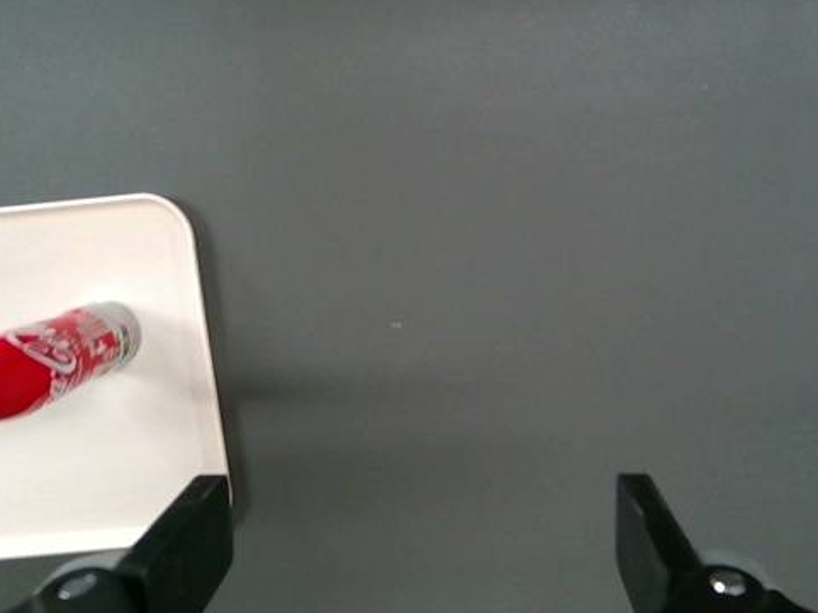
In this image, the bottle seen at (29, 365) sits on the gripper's left.
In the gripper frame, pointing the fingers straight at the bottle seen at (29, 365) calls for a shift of 23.8 centimeters left and 3.5 centimeters down.
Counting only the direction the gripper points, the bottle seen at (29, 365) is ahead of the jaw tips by 21.5 centimeters.
